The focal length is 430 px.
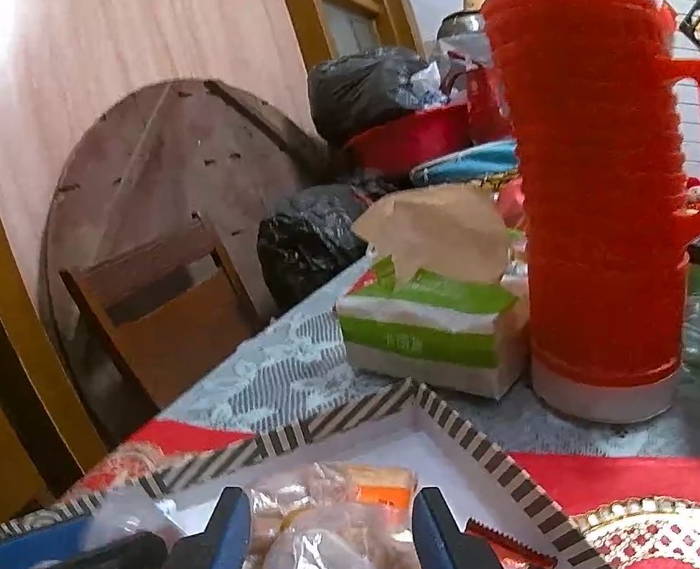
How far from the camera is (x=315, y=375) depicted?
1.362ft

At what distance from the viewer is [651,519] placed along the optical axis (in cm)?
16.3

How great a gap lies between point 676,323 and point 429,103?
113.8cm

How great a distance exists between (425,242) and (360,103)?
3.486 ft

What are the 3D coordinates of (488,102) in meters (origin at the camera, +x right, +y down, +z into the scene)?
(0.397, -0.548, 1.144)

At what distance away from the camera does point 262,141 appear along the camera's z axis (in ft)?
4.552

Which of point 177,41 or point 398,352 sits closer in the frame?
point 398,352

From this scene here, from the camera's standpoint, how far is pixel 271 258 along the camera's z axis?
3.048 ft

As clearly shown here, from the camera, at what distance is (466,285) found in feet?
1.085

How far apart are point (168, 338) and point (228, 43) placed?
112.5 centimetres

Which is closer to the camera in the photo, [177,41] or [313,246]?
[313,246]

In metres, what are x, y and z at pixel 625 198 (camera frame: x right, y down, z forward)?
(0.159, -0.060, 0.215)

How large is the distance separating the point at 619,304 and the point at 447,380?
0.475 feet

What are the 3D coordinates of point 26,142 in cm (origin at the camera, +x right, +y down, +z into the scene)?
(-68.1, -36.4, 72.3)

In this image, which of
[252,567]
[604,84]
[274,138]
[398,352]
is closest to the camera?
[252,567]

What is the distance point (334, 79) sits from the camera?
1.327 m

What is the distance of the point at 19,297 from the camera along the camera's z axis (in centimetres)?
60.6

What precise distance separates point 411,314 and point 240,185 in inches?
41.44

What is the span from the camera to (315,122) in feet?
4.877

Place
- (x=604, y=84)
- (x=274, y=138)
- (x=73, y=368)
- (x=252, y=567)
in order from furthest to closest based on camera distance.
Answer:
(x=274, y=138)
(x=73, y=368)
(x=604, y=84)
(x=252, y=567)

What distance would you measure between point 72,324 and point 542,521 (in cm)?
85.8

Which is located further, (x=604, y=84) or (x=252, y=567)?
(x=604, y=84)

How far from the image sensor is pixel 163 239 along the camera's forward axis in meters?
0.856
